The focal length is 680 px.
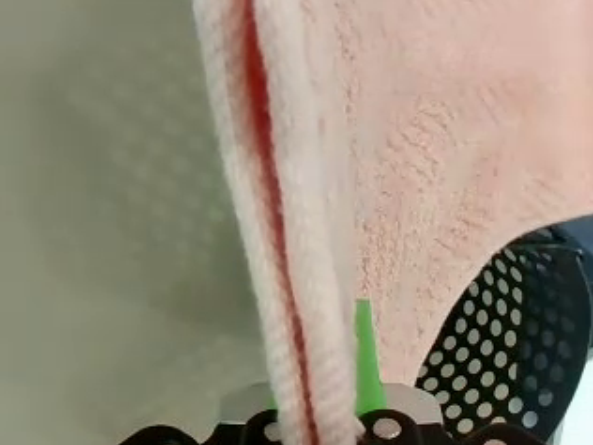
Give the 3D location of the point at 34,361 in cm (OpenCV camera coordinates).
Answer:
(-23.7, 12.9, 57.8)

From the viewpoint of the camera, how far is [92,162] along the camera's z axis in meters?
0.532

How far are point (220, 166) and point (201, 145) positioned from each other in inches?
0.94

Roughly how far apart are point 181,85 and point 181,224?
11.8cm

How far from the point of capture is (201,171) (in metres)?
0.559

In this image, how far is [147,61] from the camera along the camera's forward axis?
0.516 metres

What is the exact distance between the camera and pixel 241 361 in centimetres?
63.1

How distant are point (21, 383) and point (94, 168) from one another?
220mm

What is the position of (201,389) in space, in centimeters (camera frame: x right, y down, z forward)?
(-9.0, 16.0, 63.1)

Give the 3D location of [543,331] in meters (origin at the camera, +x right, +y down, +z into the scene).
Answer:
(0.206, 0.093, 0.537)

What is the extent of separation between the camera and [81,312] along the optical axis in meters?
0.573

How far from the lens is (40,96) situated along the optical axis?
50.3cm

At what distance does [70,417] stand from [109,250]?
0.179 m

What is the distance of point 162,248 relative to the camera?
22.54 inches

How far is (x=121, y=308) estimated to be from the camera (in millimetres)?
582

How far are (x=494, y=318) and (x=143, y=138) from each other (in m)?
0.347

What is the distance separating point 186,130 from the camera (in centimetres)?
54.3
